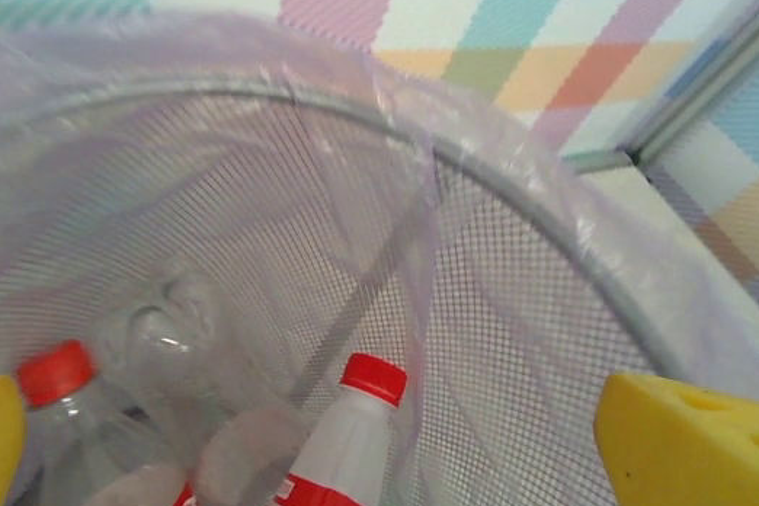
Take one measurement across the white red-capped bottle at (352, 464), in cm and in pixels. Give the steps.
Physical size ≈ 3.7 cm
Edges: (307, 441), (383, 481)
Apparent size = sqrt((383 - 307)^2 + (481 - 441)^2) = 86 px
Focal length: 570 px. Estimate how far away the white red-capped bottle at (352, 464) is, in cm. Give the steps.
Depth = focal length * physical size / apparent size = 570 * 3.7 / 86 = 24.5 cm
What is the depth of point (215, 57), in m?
0.189
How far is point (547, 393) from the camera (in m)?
0.212
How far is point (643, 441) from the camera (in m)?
0.081
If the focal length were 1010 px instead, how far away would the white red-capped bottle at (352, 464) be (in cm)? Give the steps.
Depth = focal length * physical size / apparent size = 1010 * 3.7 / 86 = 43.5 cm
